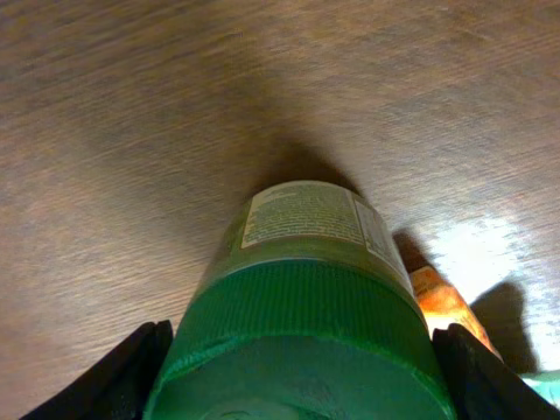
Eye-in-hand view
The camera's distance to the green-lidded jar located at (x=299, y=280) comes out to eight centimetres.
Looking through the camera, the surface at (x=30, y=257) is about sixteen centimetres away.
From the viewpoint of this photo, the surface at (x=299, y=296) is seven centimetres away.
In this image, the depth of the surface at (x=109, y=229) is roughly sixteen centimetres.
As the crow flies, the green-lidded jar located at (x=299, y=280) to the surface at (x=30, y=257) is fourteen centimetres.
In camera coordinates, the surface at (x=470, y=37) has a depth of thirteen centimetres.
